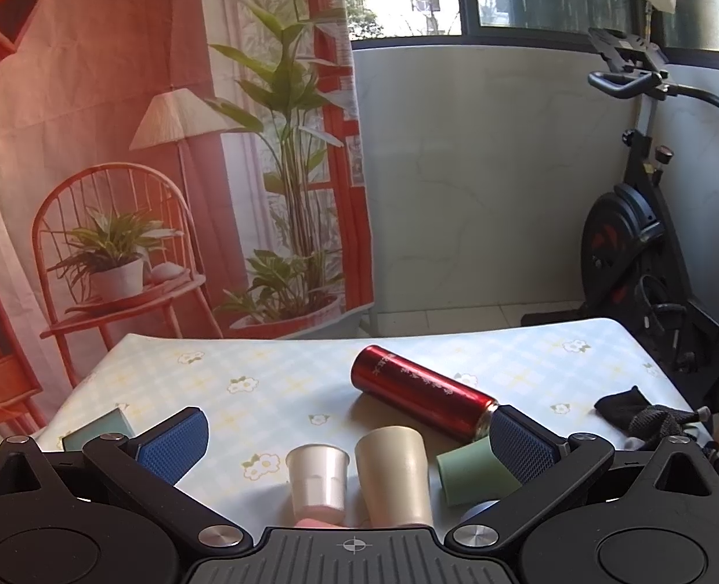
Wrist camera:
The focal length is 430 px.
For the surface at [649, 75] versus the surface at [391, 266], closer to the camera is the surface at [649, 75].
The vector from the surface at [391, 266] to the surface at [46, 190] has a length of 1.238 m.
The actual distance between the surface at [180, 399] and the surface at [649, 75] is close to 1.078 m.
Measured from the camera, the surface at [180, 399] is 0.601 m away.
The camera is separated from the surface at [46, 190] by 0.797 m.
